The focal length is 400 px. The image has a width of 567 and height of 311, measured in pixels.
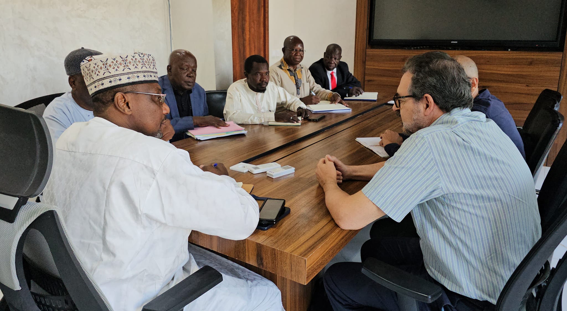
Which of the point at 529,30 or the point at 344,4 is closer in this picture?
the point at 529,30

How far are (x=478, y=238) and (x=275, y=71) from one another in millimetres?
3087

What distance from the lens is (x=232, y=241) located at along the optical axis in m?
1.19

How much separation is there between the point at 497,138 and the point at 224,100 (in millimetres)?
2569

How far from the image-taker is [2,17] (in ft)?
8.87

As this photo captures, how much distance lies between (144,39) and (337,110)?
189cm

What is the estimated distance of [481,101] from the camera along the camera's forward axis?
2180 millimetres

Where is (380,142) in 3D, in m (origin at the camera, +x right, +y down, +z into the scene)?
(0.55, -0.07, 2.27)

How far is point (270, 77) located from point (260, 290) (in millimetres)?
2957

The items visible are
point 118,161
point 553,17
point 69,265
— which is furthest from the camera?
point 553,17

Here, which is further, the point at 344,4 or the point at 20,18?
the point at 344,4

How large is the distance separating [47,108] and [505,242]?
2157 mm

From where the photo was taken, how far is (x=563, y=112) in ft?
13.7

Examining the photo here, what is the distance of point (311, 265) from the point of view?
3.59 feet

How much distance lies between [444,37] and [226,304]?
453 cm

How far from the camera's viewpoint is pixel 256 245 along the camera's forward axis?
3.78 feet

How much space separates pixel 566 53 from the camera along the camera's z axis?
4148mm

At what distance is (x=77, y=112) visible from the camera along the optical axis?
6.87 ft

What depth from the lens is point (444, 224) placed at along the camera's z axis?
3.96 ft

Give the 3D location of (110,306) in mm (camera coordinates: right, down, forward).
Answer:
(-386, 336, 895)

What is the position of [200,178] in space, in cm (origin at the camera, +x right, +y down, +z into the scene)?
(-21, 6, 103)

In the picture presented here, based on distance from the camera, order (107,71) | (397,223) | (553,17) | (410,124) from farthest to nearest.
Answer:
(553,17)
(397,223)
(410,124)
(107,71)
